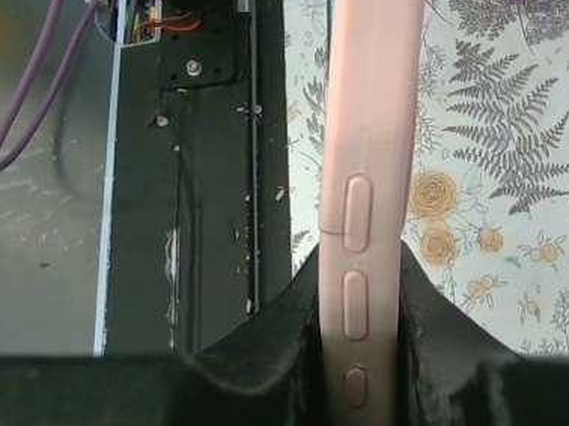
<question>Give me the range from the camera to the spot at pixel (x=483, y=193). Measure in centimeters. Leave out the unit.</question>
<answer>44.1</answer>
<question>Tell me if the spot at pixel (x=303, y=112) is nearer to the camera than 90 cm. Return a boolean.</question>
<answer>true</answer>
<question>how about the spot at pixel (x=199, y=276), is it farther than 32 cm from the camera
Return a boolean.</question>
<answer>true</answer>
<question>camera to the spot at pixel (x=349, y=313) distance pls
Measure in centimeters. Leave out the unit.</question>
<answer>8.7</answer>
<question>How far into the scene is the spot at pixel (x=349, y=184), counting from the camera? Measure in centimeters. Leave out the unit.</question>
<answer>8.0</answer>
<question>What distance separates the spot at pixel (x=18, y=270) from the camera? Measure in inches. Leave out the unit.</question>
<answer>20.9</answer>
